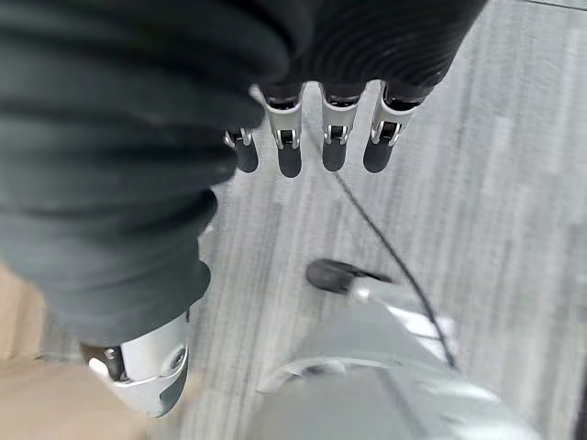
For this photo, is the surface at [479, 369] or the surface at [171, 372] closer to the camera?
surface at [171, 372]
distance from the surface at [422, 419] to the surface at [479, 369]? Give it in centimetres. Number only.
55.3
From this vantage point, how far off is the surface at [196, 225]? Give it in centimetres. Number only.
7.7
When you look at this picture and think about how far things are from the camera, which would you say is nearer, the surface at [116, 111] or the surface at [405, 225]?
surface at [116, 111]
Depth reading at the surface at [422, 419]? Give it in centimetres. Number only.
10.7
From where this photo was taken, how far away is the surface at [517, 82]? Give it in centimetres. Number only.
52.8
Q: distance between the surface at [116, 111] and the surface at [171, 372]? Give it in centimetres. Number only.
10.3
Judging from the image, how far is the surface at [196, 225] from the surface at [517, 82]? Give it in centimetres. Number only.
70.2
